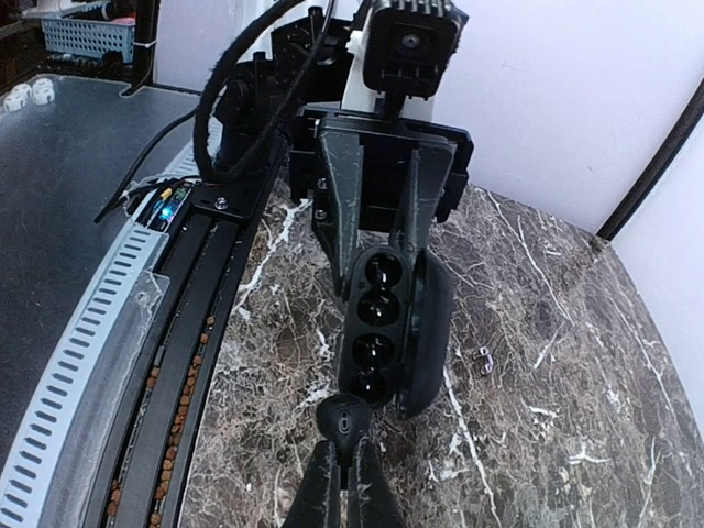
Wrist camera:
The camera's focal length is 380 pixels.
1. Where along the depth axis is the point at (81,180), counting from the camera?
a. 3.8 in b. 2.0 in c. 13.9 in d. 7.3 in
c
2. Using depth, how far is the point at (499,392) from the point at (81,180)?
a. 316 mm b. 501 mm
b
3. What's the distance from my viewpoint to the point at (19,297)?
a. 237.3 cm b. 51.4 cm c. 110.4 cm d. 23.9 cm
d
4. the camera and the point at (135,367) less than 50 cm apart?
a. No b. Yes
b
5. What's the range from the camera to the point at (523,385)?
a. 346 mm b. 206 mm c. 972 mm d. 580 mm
a
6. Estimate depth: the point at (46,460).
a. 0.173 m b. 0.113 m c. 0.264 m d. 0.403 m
a
